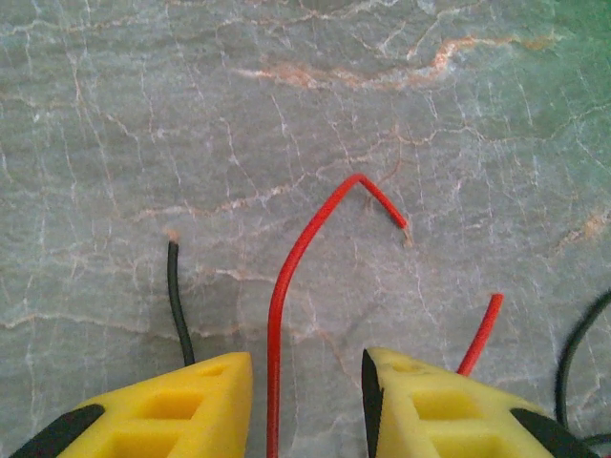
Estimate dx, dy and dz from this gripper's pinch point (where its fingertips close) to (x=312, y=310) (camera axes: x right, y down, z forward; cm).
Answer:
(0.3, -0.5, 4.5)

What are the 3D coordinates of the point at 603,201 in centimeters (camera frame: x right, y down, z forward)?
(15.6, -1.4, 19.1)

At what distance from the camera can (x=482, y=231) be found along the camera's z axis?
167 millimetres

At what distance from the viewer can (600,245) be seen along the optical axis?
186mm

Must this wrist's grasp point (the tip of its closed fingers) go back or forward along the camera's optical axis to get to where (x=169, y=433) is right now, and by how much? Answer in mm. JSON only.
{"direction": "back", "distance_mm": 35}

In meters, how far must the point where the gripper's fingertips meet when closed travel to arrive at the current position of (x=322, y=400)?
0.049

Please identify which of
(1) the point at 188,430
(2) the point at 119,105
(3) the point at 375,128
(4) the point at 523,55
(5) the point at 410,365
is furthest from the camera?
(4) the point at 523,55

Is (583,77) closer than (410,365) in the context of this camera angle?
No

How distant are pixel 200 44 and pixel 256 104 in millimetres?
31

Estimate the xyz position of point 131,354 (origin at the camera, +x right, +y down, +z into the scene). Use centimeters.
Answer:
(-5.5, 4.0, 12.0)

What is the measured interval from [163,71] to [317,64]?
6.2 cm

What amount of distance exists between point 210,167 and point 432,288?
10.1cm

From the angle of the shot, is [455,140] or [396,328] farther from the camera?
[455,140]

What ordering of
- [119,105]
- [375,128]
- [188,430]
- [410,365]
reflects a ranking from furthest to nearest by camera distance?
[375,128]
[119,105]
[410,365]
[188,430]

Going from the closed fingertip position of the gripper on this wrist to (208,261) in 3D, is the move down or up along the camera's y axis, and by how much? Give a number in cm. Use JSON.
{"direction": "up", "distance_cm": 2.3}

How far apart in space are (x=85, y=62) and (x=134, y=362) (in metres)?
0.105

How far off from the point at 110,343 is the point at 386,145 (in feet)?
0.420

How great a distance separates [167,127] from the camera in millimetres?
136

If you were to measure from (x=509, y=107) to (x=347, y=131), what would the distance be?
0.091 meters

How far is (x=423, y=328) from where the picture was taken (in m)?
0.150

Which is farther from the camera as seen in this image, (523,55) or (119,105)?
(523,55)

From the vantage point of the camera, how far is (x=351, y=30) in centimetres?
16.5

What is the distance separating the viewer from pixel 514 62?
0.190 m

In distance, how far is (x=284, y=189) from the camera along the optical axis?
0.144m

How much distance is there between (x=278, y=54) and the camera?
0.153m

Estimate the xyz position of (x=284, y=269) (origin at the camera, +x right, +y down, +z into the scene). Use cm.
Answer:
(-0.6, 1.4, 13.8)

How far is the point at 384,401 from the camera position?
67 mm
